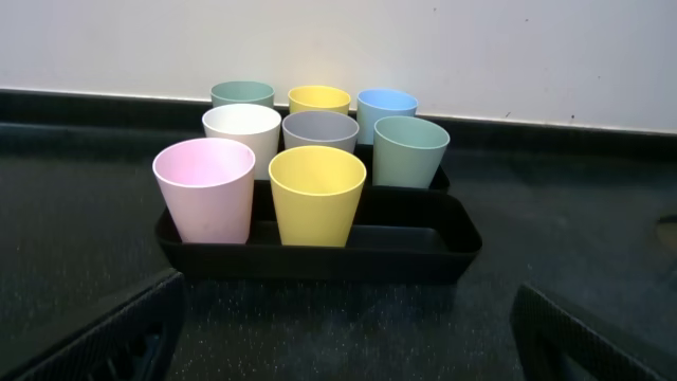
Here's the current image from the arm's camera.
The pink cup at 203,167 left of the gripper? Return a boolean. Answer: true
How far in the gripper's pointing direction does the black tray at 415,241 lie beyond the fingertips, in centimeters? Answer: 20.9 centimetres
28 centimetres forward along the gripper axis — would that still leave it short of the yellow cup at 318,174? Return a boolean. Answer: false
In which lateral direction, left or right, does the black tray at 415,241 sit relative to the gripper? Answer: right
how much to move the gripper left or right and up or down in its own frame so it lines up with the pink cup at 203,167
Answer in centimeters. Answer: 11.9 centimetres to the left, 3.6 centimetres down
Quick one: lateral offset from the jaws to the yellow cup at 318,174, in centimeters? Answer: 2.4 centimetres to the left
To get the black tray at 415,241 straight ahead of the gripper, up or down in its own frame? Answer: down
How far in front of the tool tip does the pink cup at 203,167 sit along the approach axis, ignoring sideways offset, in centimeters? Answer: 18.7 centimetres
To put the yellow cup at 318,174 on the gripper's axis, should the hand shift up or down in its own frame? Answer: down
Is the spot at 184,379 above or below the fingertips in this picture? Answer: below
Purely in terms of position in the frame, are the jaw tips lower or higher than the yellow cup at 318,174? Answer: lower
